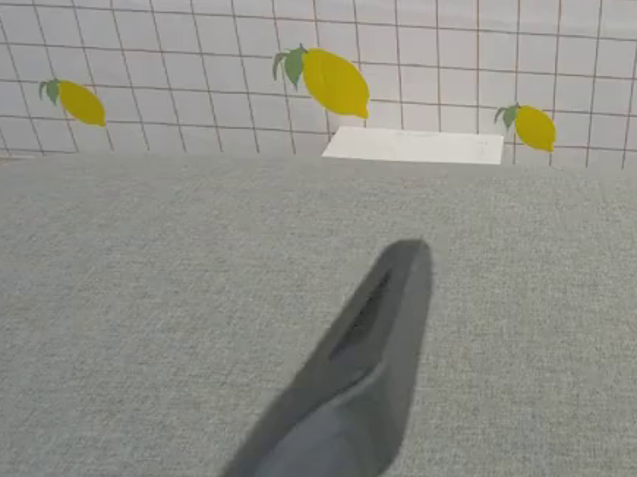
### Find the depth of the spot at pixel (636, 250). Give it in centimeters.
Somewhere near 32.8 cm.

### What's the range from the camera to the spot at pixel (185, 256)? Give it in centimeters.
It's about 38.4 cm away.

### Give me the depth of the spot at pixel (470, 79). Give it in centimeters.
Depth: 90.9 cm.

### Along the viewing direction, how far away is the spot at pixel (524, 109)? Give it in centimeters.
Roughly 91.0 cm.

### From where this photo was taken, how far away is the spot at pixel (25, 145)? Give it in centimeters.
About 114.9 cm from the camera.

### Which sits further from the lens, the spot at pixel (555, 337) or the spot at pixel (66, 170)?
The spot at pixel (66, 170) is further.

